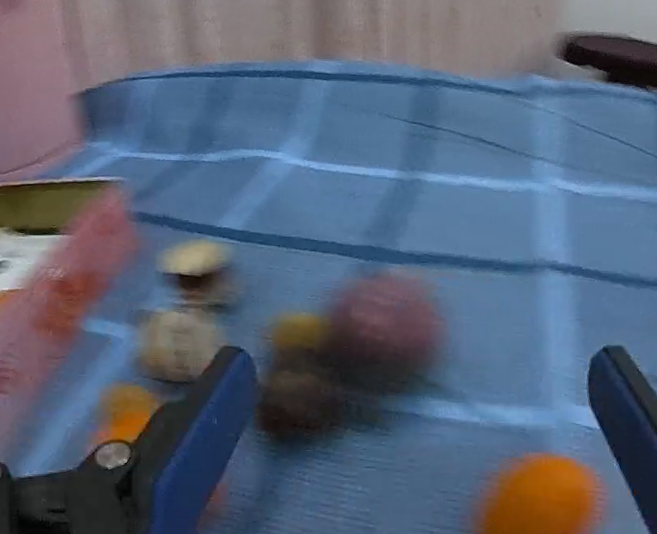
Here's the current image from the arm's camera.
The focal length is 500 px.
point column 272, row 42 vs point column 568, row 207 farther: Point column 272, row 42
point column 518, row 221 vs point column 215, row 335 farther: Point column 518, row 221
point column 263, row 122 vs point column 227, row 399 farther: Point column 263, row 122
